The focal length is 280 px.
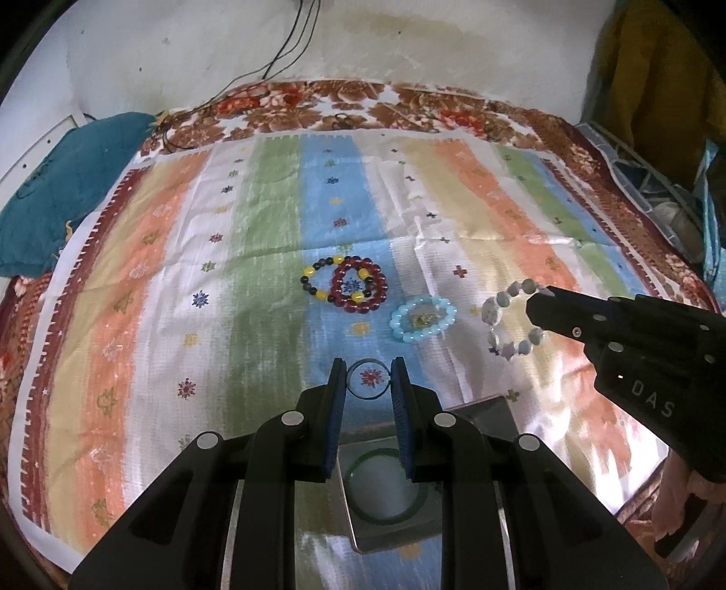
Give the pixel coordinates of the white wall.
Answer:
(408,41)

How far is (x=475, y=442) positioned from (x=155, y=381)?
1.013ft

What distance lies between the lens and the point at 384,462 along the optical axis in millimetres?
219

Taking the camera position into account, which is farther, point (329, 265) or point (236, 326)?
point (329, 265)

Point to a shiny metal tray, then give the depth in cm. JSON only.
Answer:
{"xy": [494, 410], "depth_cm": 20.1}

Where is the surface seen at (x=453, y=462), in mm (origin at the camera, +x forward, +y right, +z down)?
(61, 22, 42)

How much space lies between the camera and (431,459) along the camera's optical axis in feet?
0.217

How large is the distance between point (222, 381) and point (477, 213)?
0.452m

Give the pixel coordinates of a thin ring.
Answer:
(369, 379)

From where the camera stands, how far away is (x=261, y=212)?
399 millimetres

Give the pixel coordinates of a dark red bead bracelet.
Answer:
[358, 290]

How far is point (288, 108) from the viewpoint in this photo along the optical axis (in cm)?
65.1

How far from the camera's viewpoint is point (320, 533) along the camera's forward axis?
0.169m

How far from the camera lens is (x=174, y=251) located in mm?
337

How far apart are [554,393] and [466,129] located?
744 millimetres

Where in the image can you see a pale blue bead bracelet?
(423, 318)

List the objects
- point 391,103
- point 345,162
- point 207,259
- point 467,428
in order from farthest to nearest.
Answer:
point 391,103
point 345,162
point 207,259
point 467,428

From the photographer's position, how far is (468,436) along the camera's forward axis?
69 millimetres

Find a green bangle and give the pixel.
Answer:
(363, 508)

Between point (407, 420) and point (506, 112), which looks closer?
point (407, 420)

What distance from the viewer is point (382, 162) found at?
509mm

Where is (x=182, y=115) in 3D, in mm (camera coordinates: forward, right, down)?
(594, -592, -587)

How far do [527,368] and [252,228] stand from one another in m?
0.413
